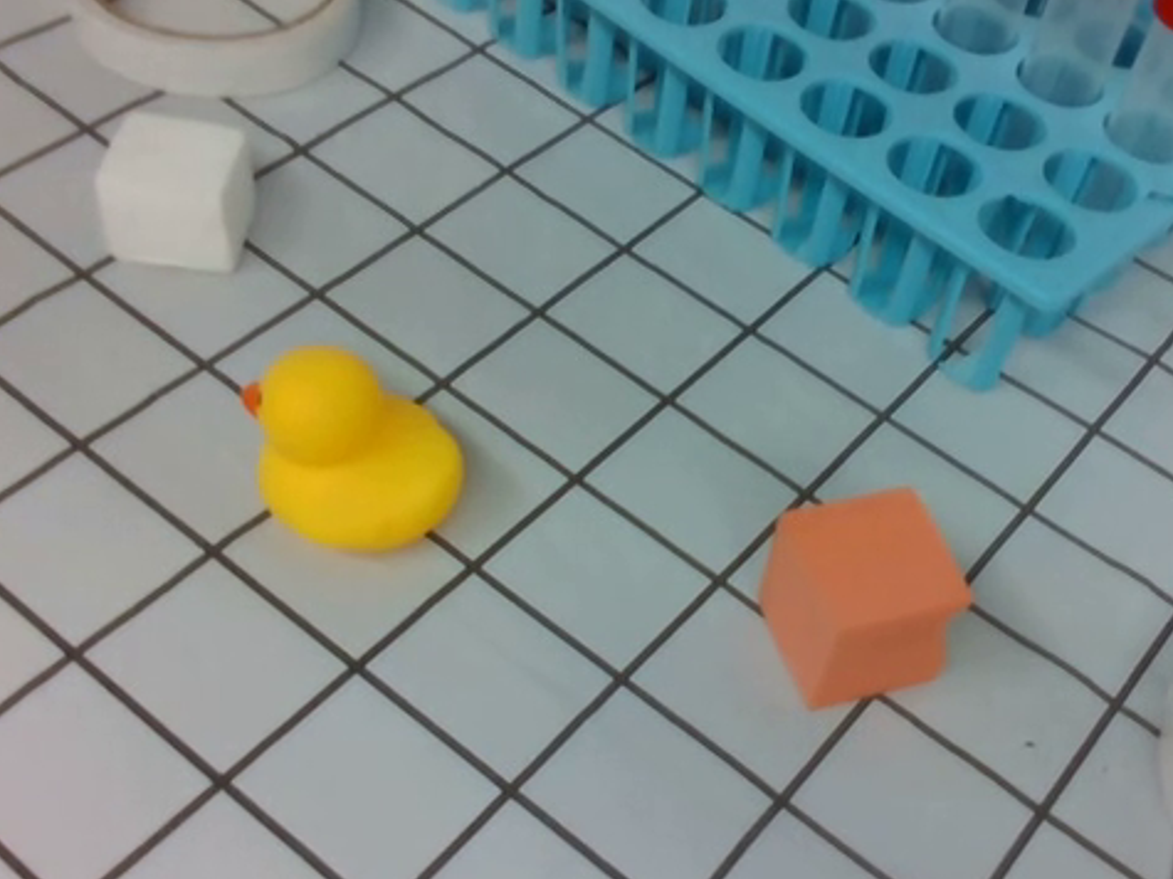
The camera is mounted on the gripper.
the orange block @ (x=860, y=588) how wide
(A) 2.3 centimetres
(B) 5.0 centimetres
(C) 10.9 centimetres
B
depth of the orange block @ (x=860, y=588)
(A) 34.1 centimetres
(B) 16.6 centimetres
A
